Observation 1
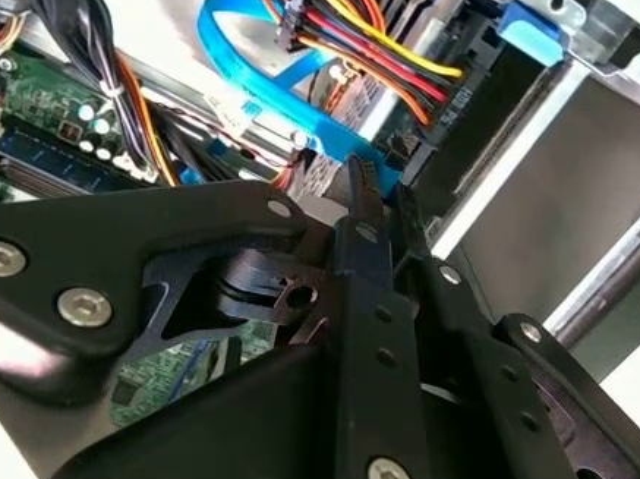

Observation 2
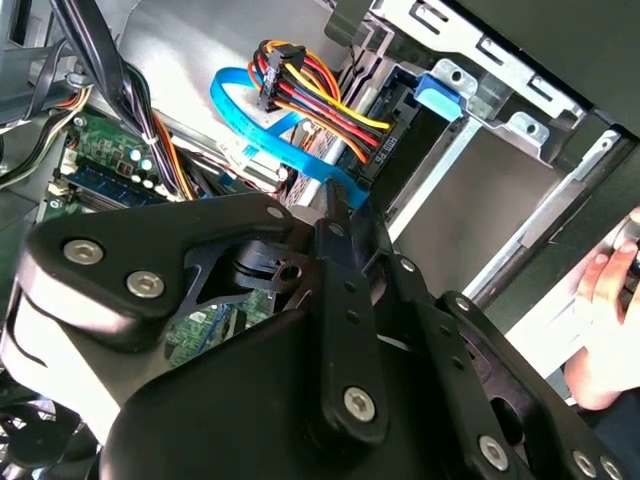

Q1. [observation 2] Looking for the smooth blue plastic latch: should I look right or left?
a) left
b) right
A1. b

